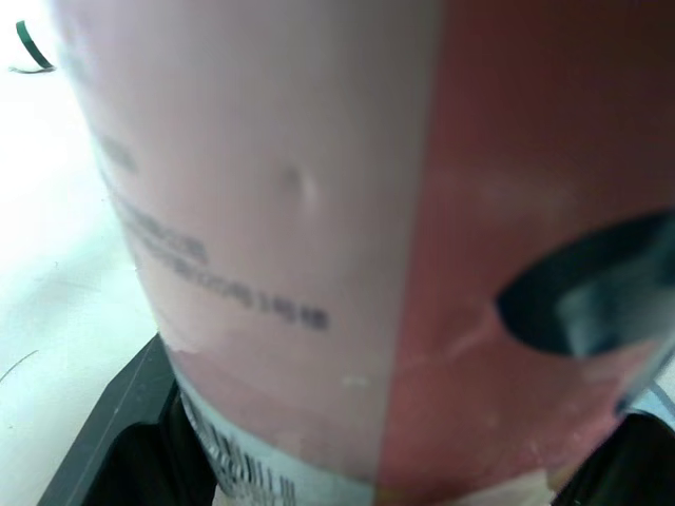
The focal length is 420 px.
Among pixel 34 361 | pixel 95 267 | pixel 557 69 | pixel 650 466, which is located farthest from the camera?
pixel 95 267

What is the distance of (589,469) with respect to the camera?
0.217 ft

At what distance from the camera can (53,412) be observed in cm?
9.1

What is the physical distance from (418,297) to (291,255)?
1.5 centimetres

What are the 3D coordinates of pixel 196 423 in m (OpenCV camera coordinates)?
(-0.022, 0.027, 0.065)

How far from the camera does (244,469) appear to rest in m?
0.061

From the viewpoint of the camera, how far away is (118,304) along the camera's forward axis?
0.379 ft

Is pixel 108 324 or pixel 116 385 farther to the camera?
pixel 108 324

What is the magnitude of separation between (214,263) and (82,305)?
87 mm

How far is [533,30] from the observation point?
0.125ft

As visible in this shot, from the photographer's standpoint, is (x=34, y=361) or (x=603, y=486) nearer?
(x=603, y=486)

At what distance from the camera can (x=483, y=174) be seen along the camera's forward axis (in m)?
0.042

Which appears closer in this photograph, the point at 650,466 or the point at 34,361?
the point at 650,466

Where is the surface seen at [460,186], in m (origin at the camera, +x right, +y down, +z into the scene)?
(0.013, -0.007, 0.043)

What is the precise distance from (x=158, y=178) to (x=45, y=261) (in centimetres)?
10.5

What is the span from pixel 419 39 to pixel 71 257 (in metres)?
0.131

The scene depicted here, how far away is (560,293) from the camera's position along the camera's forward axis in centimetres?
5.0

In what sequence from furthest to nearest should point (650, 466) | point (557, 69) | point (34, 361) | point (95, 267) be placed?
point (95, 267) → point (34, 361) → point (650, 466) → point (557, 69)

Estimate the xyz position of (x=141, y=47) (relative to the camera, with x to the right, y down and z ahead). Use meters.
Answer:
(-0.021, -0.022, 0.044)

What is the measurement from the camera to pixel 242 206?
4.5 centimetres

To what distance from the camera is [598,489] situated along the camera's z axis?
0.065 meters

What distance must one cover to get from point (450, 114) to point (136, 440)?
0.201 feet
